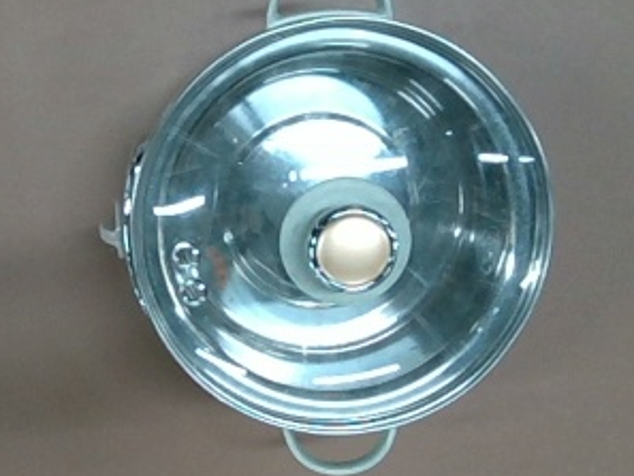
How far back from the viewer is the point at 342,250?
1.402 ft

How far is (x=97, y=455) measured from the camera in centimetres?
61.7

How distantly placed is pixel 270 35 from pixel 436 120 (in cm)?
12.4

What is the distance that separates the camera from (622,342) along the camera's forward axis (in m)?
0.649

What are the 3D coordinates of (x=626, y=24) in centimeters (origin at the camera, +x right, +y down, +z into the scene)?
(21.3, -14.9, 61.3)

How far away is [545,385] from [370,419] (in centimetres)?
20.0

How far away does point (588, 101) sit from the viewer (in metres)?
0.619

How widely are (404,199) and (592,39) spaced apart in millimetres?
177

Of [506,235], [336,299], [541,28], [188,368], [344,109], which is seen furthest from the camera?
[541,28]

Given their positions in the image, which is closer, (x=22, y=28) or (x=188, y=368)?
(x=188, y=368)

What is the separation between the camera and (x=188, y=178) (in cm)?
52.1

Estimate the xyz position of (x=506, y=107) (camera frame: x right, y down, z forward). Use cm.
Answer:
(10.5, -7.3, 48.7)

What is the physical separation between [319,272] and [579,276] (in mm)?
280

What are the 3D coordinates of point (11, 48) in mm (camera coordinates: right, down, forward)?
(-217, -136, 565)

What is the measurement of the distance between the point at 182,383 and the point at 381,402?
6.90 inches

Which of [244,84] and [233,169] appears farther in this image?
[233,169]

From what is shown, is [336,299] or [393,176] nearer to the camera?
[336,299]

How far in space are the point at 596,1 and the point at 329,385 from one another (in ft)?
1.076

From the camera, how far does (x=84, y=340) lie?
60.3cm

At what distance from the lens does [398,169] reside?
57.3 cm

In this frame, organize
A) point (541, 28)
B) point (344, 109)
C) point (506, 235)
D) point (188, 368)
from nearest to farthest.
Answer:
point (188, 368)
point (506, 235)
point (344, 109)
point (541, 28)

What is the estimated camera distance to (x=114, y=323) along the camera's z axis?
1.982ft

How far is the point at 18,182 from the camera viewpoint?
0.580 metres
